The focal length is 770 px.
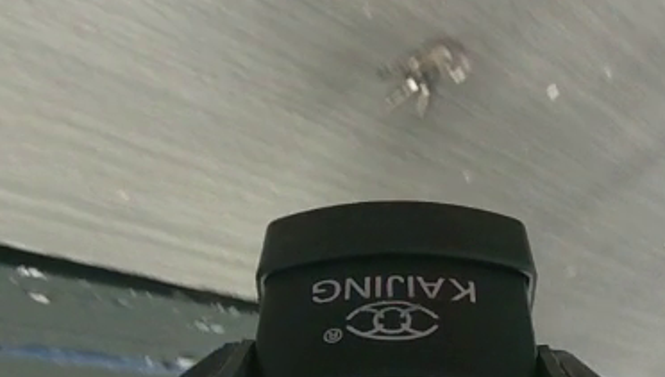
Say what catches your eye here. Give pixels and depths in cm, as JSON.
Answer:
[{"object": "black padlock", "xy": [394, 302], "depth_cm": 13.5}]

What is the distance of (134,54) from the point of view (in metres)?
0.292

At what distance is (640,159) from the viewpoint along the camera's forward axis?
436 mm

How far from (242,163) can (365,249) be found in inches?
8.30

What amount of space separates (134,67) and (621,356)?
537 millimetres

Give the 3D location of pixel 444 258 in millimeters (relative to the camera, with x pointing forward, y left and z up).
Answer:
(144, -21, -13)

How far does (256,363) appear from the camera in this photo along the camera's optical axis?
0.447ft

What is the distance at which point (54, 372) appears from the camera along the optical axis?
0.424 metres

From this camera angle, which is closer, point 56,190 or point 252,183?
point 56,190

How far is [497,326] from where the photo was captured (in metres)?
0.135

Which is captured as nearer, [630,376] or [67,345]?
[67,345]

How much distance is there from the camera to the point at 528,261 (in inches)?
6.09

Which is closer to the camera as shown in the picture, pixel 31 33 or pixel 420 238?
pixel 420 238

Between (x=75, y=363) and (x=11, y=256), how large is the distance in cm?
9.6

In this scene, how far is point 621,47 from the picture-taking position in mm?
360

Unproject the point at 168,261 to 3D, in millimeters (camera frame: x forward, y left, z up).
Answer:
(386, 79, -37)

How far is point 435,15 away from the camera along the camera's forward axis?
1.037 ft

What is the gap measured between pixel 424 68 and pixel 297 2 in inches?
2.74
